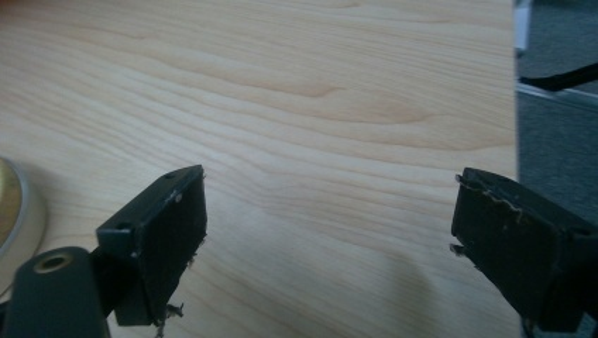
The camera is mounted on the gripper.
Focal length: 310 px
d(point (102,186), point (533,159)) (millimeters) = 1092
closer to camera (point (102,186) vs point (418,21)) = point (102,186)
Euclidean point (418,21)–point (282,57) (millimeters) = 102
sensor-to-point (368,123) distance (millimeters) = 173
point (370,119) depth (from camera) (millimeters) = 174
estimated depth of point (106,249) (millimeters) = 62
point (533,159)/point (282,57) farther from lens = point (533,159)
